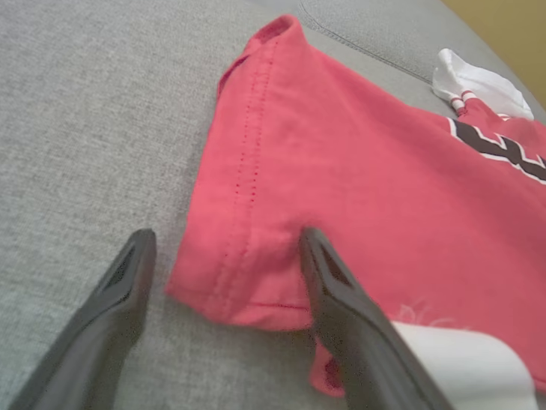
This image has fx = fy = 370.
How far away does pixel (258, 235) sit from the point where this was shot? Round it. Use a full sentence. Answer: Pixel (258, 235) is at a depth of 10 cm.
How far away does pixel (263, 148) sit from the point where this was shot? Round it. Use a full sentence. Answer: Pixel (263, 148) is at a depth of 13 cm.
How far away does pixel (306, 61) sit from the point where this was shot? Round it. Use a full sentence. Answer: Pixel (306, 61) is at a depth of 16 cm.
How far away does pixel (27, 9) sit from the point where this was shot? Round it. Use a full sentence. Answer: Pixel (27, 9) is at a depth of 14 cm.
